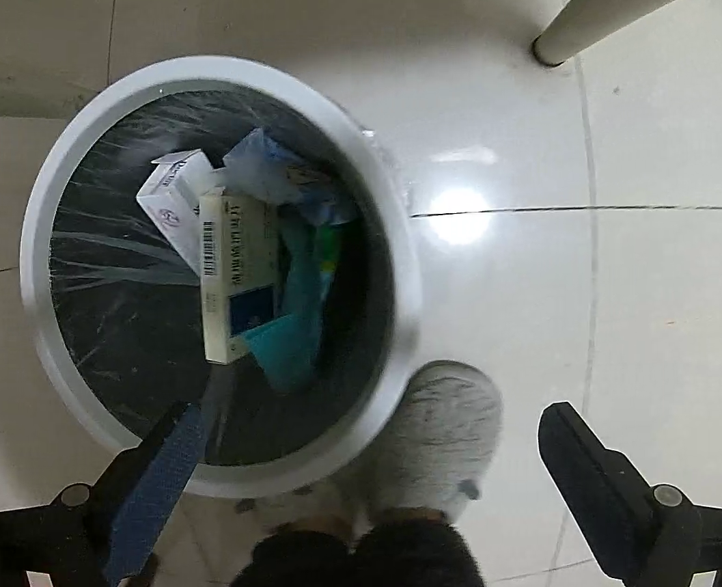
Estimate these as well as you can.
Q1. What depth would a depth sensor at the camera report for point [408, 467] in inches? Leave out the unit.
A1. 17.5

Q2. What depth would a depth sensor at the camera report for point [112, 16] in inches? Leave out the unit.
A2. 15.1

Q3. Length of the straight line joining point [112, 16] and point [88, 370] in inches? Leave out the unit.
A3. 17.6

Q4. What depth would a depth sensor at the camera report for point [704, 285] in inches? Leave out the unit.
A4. 16.3

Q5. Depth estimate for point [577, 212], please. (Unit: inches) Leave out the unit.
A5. 16.1

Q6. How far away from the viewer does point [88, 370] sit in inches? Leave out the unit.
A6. 9.8

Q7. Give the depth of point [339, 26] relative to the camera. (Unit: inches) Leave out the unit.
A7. 15.0

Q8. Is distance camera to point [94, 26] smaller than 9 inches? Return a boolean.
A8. False

